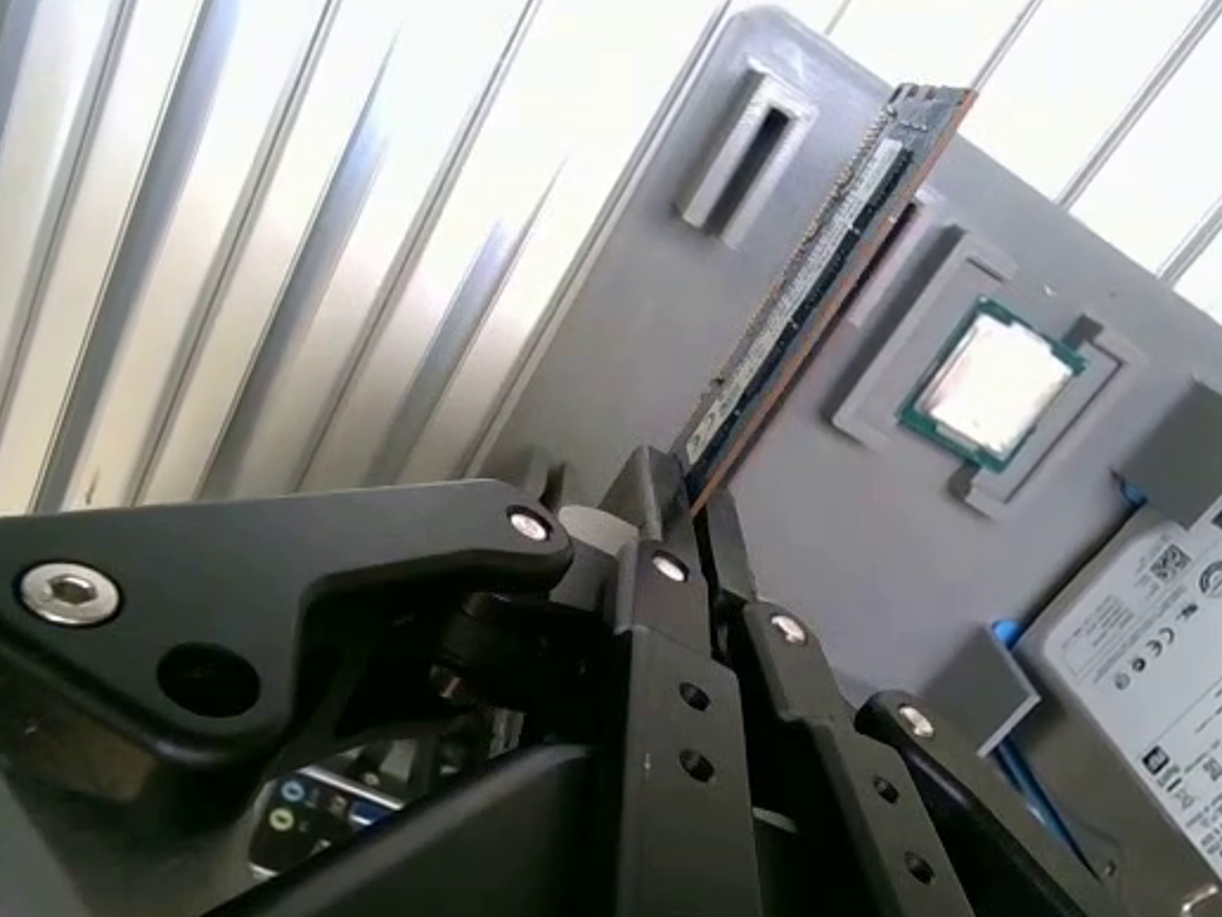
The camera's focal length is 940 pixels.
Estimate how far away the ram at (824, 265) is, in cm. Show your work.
True size ≈ 6.8 cm
Opposite edges: (686, 481), (939, 88)
Size in pixels = √((939 − 686)² + (481 − 88)²) = 467 px
Depth = focal length × true size ÷ size in pixels = 940 × 6.8 ÷ 467 = 13.7 cm
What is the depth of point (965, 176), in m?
0.233
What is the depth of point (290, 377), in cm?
25.7
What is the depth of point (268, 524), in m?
0.084
